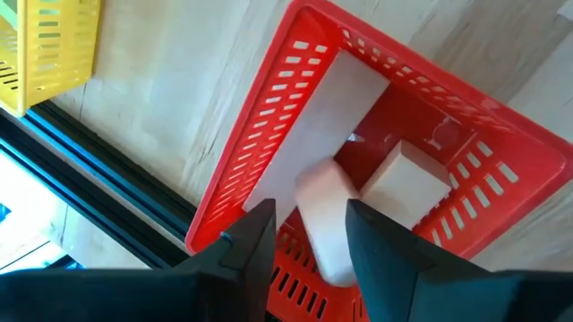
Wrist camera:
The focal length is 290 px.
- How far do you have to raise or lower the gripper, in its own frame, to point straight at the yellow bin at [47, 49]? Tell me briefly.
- The yellow bin is 6 cm up.
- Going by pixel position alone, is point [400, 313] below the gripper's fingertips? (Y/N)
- Y.
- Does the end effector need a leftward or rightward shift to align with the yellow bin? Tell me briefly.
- That's left.
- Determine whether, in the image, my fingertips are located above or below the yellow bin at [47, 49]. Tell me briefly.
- The fingertips appear below the yellow bin at [47, 49] in the image.
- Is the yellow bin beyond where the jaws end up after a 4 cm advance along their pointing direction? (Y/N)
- Y.
